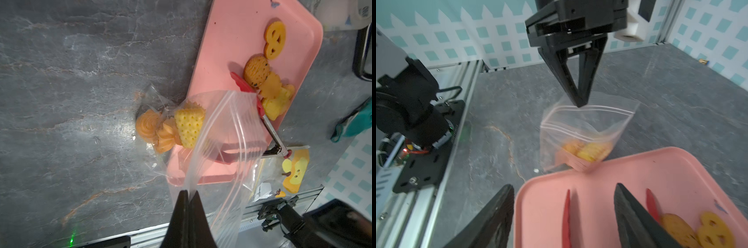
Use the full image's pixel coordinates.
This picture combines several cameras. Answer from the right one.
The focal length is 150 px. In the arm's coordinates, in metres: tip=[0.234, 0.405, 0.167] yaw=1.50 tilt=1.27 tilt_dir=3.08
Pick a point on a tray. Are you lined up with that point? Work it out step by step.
Tray: at (631, 172)
Going straight down, the gripper lands at: (567, 237)
Offset right in the picture ≈ 0.109 m
Offset up in the picture ≈ 0.084 m
Picture right, in the arm's axes = (cos(yaw), sin(yaw)) = (cos(1.50), sin(1.50)) = (0.071, 0.997)
Picture up, in the arm's axes = (-sin(yaw), cos(yaw)) = (-0.997, 0.071)
Move = offset right × picture right + offset up × picture up = 0.109 × (0.071, 0.997) + 0.084 × (-0.997, 0.071) = (-0.076, 0.115) m
New position = tip + move = (0.234, 0.405) + (-0.076, 0.115) = (0.158, 0.520) m
Length of the move = √((-0.076)² + 0.115²) = 0.138 m
Lined up (within 0.02 m)? 0.138 ≥ 0.02, so no
